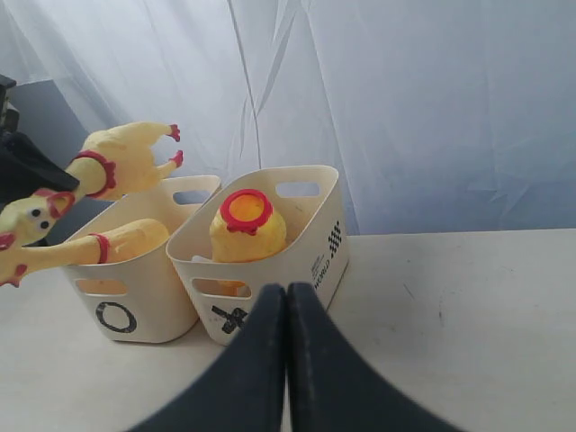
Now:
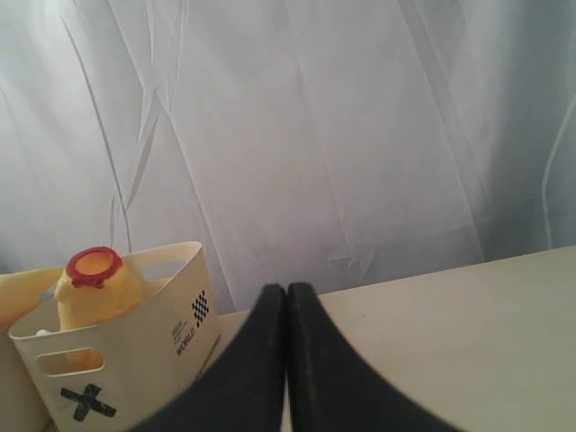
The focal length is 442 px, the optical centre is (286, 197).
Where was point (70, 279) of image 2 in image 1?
[225, 223]
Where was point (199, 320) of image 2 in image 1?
[333, 251]
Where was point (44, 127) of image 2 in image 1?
[179, 21]
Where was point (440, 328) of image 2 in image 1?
out of view
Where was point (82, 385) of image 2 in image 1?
[231, 307]
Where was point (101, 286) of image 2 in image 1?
[254, 234]
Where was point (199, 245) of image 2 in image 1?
[336, 174]
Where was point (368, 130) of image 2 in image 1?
[554, 45]
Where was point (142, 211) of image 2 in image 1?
[272, 118]
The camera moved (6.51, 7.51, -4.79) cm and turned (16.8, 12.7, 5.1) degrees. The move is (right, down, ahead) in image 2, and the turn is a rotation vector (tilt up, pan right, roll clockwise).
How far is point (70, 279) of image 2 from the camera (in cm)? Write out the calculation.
In image 1: (225, 223)
Lens distortion: small
Without the rotation = (225, 223) rotated by (-16.8, -12.7, -5.1) degrees = (121, 377)
Disparity in y = 377 - 279 = 98 px
Pixels from centre = 377 - 197 = 180 px
Depth = (focal length · move down - pixels from centre · move ahead) / disparity = (442 · 7.51 - 180 · (-4.79)) / 98 = (3319.42 - (-862.2)) / 98 = 4181.62 / 98 = 42.7 cm
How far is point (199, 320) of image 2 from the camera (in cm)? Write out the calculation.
In image 1: (333, 251)
Lens distortion: small
Without the rotation = (333, 251) rotated by (-16.8, -12.7, -5.1) degrees = (245, 392)
Disparity in y = 392 - 320 = 72 px
Pixels from centre = 392 - 197 = 195 px
Depth = (focal length · move down - pixels from centre · move ahead) / disparity = (442 · 7.51 - 195 · (-4.79)) / 72 = (3319.42 - (-934.05)) / 72 = 4253.47 / 72 = 59.1 cm
